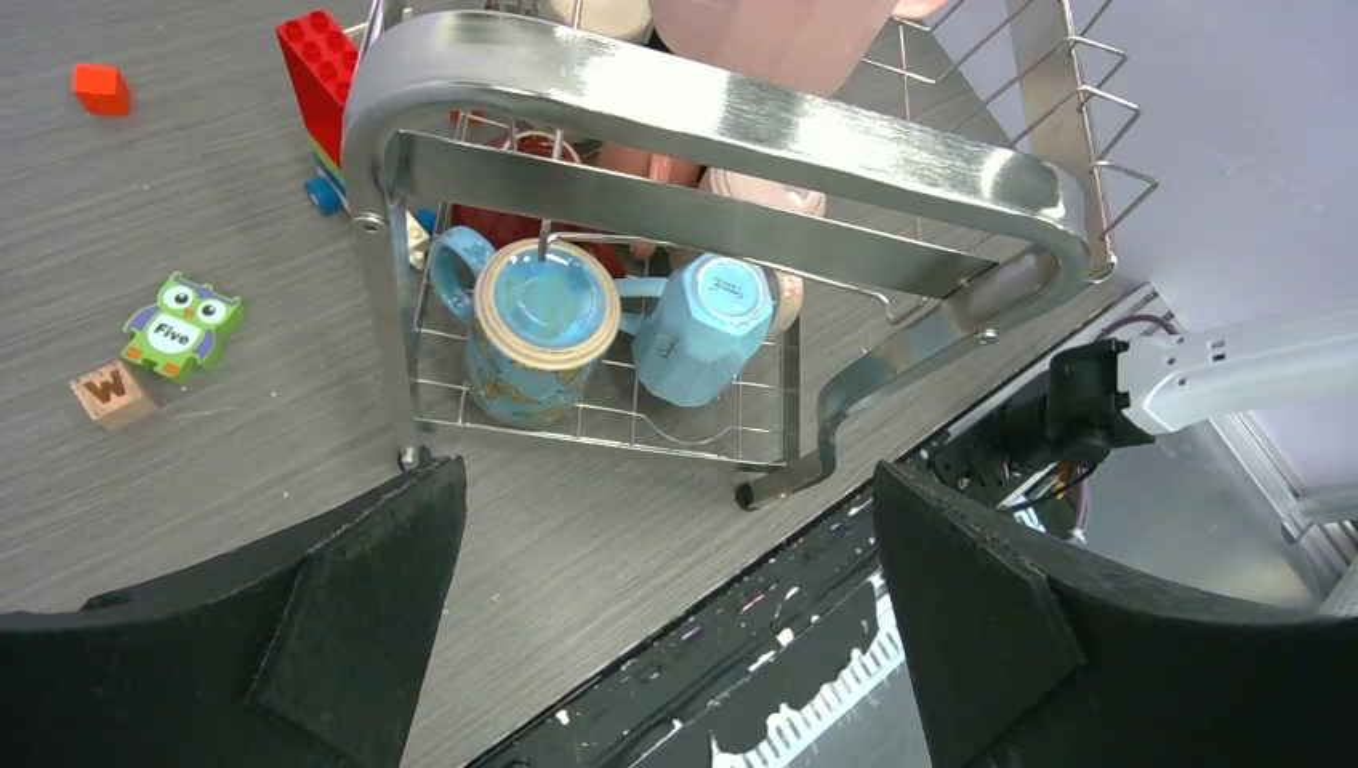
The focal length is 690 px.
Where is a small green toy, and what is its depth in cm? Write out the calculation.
Pixel: (181, 327)
Edges: (159, 373), (200, 284)
Size in the image = √((200 − 159)² + (373 − 284)²) = 98 px
Real size ≈ 6.7 cm
Distance = focal length × real size ÷ size in the image = 690 × 6.7 ÷ 98 = 47.2 cm
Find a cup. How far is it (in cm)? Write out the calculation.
Pixel: (540, 312)
Edges: (467, 337), (614, 288)
Size in the image = √((614 − 467)² + (337 − 288)²) = 155 px
Real size ≈ 8.9 cm
Distance = focal length × real size ÷ size in the image = 690 × 8.9 ÷ 155 = 39.6 cm
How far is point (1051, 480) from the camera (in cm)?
66.4
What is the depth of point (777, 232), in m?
0.21
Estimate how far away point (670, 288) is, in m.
0.45
